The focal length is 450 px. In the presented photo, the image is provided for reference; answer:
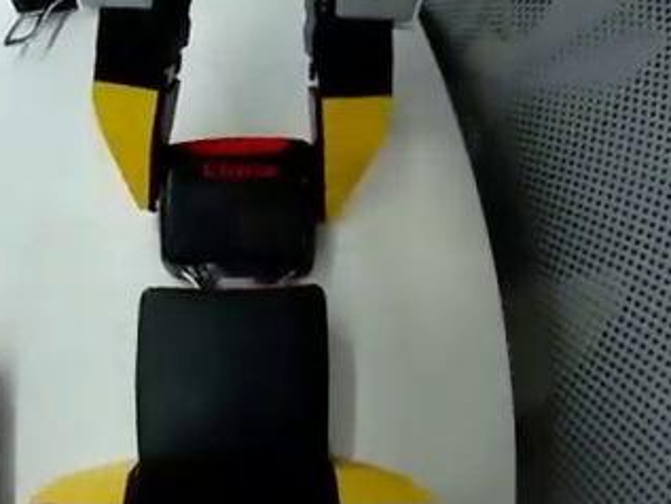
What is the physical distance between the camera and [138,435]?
0.319 ft

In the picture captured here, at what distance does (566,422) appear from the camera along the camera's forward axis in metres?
0.150

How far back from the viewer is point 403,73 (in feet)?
0.634

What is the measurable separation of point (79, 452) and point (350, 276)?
0.350ft

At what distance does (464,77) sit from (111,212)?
0.179m

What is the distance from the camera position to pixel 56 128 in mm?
160

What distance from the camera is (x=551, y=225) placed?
169 mm

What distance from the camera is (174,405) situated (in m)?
0.100

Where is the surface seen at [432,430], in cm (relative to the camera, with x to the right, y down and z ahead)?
(3.4, 5.6, 13.5)

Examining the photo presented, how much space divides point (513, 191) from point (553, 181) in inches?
0.86

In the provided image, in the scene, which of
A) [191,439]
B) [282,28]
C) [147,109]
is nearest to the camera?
[191,439]

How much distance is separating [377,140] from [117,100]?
79 mm

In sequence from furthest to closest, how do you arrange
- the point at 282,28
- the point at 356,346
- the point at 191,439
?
the point at 282,28
the point at 356,346
the point at 191,439

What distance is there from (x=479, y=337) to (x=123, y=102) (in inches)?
5.42

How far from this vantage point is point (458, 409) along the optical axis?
13.8 centimetres

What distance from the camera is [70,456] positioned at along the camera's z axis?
0.114 metres

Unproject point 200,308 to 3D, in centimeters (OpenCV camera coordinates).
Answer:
(-3.4, 1.4, 10.9)

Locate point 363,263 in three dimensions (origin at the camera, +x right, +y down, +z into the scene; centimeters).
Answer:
(1.0, 0.4, 15.4)

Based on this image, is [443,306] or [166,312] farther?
[443,306]

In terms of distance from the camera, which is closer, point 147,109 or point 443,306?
point 147,109

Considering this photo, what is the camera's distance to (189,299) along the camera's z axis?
0.109 m

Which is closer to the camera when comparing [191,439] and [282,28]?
[191,439]

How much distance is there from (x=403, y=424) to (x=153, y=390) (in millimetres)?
77
